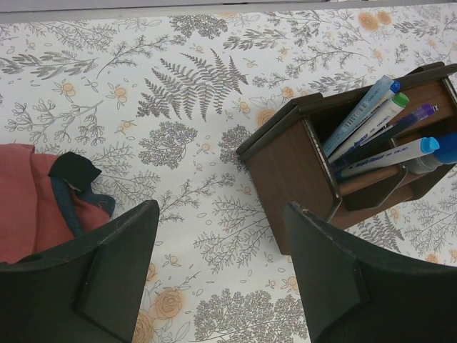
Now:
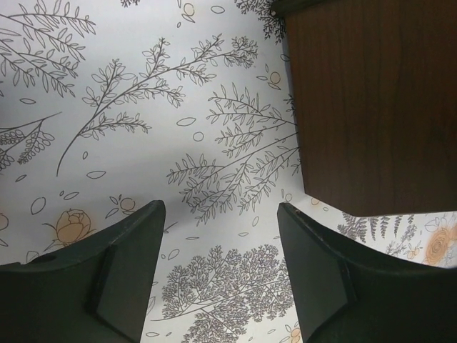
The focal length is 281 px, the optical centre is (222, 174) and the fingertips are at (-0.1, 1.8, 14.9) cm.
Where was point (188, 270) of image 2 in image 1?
[209, 304]
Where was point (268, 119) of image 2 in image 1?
[247, 211]
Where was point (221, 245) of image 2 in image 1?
[229, 288]
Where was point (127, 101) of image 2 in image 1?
[173, 207]
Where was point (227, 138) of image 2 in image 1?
[224, 222]
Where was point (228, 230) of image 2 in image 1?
[232, 278]
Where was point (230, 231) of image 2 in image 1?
[234, 279]
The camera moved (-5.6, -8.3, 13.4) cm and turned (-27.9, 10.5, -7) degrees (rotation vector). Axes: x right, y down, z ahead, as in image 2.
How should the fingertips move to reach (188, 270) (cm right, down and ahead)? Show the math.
Match in image 1: (209, 304)
Lens distortion: small
Corrected for the turn = (209, 304) rotated by (27.9, -10.5, 7) degrees = (152, 155)
Parallax in y = 155 − 270 = -115 px
Pixels from centre = 155 − 174 = -19 px
Depth = (focal length × move down − pixels from centre × move ahead) / parallax = (281 × (-8.3) − (-19) × 13.4) / (-115) = (-2332.3 − (-254.6)) / (-115) = -2077.7 / (-115) = 18.1 cm
Right of the camera = (x − centre x) × depth / focal length = (188 − 222) × 18.1 / 281 = -2.2 cm
Down from the camera = (y − centre y) × depth / focal length = (270 − 174) × 18.1 / 281 = 6.2 cm
Offset = (right, down, depth) − fingertips = (-2.2, 6.2, 18.1) − (-0.1, 1.8, 14.9) = (-2.1, 4.4, 3.2) cm
If I closed now, would that point be between the fingertips? no
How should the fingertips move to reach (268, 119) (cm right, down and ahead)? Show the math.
Match in image 1: (247, 211)
Lens distortion: small
Corrected for the turn = (247, 211) rotated by (27.9, -10.5, 7) degrees = (198, 69)
Parallax in x = 198 − 268 = -70 px
Pixels from centre = 198 − 222 = -24 px
Depth = (focal length × move right − pixels from centre × move ahead) / parallax = (281 × (-5.6) − (-24) × 13.4) / (-70) = (-1573.6 − (-321.6)) / (-70) = -1252 / (-70) = 17.9 cm
Right of the camera = (x − centre x) × depth / focal length = (268 − 222) × 17.9 / 281 = 2.9 cm
Down from the camera = (y − centre y) × depth / focal length = (119 − 174) × 17.9 / 281 = -3.5 cm
Offset = (right, down, depth) − fingertips = (2.9, -3.5, 17.9) − (-0.1, 1.8, 14.9) = (3.0, -5.3, 3.0) cm
If I closed now, would that point be between the fingertips? no
